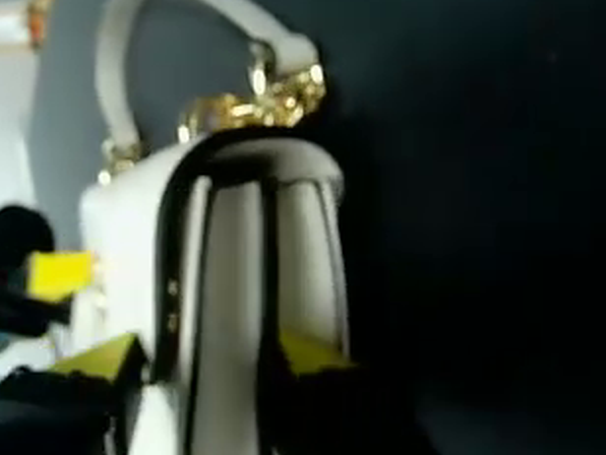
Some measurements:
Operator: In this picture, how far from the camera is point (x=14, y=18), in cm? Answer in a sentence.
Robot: The estimated depth of point (x=14, y=18) from the camera is 237.8 centimetres.
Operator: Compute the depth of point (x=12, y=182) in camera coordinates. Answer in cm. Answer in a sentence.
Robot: Looking through the camera, point (x=12, y=182) is about 227.4 centimetres away.
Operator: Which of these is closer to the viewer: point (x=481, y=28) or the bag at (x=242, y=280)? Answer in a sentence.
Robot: Of point (x=481, y=28) and the bag at (x=242, y=280), the one in front from the camera's view is point (x=481, y=28).
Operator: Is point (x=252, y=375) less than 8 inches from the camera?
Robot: yes
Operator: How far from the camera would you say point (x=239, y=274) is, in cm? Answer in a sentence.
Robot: Along the camera's viewing axis, point (x=239, y=274) is 10.0 centimetres out.
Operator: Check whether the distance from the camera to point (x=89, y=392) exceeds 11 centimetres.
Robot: no
